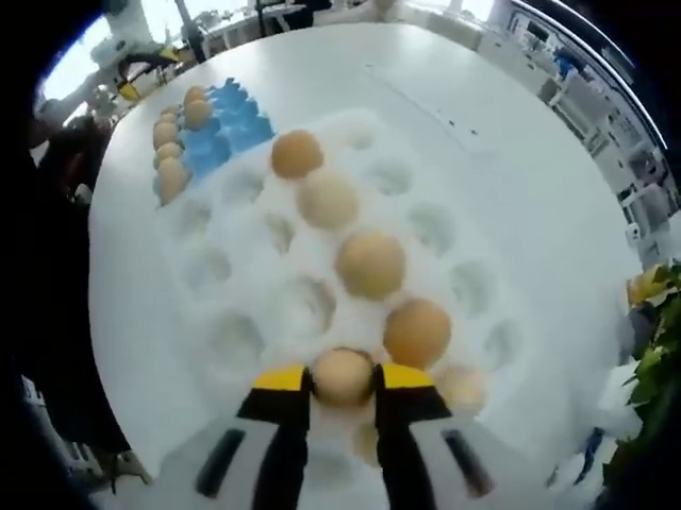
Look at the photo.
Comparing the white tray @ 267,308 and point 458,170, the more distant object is point 458,170.
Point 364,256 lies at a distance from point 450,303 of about seven centimetres.
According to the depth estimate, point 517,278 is sixteen centimetres from the camera.
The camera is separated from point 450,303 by fourteen centimetres.
